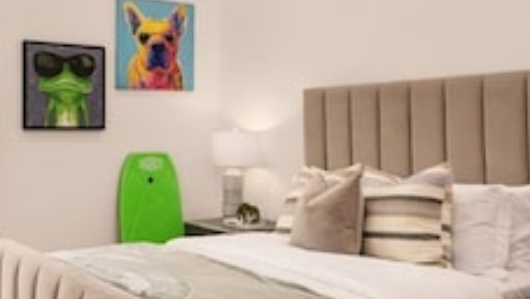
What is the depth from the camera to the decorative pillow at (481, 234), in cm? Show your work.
Edges: (482, 185), (480, 274)
Real size parallel to the image plane ≈ 39.2 cm
Apparent size = √((482 - 480)² + (274 - 185)²) = 89 px
Focal length ≈ 640 px
Distance = focal length × real size / apparent size = 640 × 39.2 / 89 = 281.9 cm
